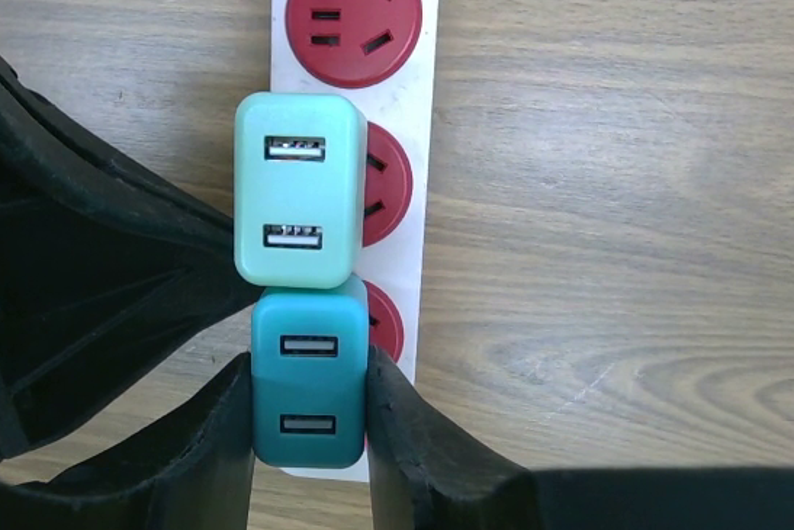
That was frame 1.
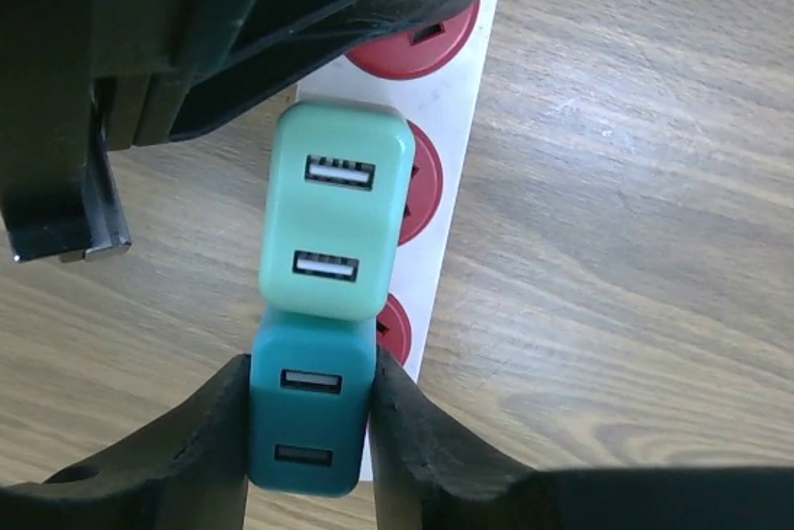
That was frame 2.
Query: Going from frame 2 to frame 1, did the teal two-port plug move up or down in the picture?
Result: up
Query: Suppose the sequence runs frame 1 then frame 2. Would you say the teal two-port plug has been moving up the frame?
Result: no
